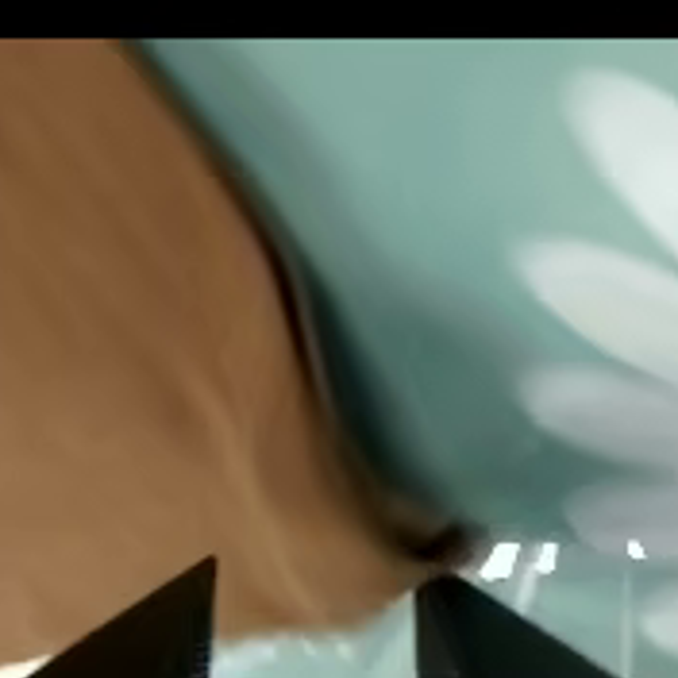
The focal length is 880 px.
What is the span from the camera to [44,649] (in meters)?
0.317

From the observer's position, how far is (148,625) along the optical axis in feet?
0.487

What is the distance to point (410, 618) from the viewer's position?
0.687 feet

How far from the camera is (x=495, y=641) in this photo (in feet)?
0.478

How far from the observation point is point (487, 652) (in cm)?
14.4

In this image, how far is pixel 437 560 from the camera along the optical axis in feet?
0.612

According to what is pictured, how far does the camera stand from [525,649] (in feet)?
0.464

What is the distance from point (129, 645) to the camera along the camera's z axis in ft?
0.456
